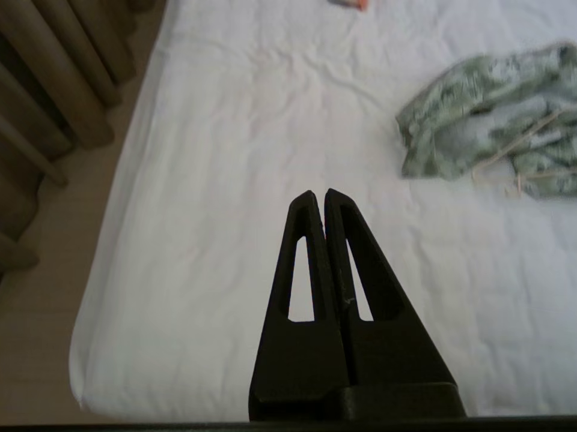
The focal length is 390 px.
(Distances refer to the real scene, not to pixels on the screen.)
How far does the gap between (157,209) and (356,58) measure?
0.47 metres

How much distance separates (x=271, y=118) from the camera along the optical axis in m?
0.69

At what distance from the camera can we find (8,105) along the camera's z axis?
1.27m

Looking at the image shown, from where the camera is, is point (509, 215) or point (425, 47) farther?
point (425, 47)

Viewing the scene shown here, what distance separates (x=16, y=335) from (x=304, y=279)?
1094 millimetres

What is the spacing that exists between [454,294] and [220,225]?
33.4cm

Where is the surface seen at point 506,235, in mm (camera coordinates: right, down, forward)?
(302, 27, 533)

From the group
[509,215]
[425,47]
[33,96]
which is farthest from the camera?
[33,96]

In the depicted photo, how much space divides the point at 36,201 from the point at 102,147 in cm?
31.7

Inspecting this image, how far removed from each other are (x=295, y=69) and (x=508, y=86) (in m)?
0.37

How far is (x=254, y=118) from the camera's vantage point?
0.69 meters

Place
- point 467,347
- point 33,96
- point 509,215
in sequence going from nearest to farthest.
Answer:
point 467,347 → point 509,215 → point 33,96

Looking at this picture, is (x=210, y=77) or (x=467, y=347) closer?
(x=467, y=347)

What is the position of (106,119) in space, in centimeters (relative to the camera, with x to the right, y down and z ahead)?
(-71.2, -37.8, 150.8)

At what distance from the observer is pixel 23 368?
1096mm

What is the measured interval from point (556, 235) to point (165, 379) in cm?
54.4

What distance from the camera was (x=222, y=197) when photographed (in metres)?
0.60

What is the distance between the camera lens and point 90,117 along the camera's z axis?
1.42 meters

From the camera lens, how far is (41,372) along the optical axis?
1085 mm

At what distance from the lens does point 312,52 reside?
771 millimetres

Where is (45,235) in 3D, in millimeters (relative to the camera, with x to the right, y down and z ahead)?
(-853, 68, 1341)

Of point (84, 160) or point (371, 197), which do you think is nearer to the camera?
point (371, 197)

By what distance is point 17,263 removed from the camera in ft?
4.10
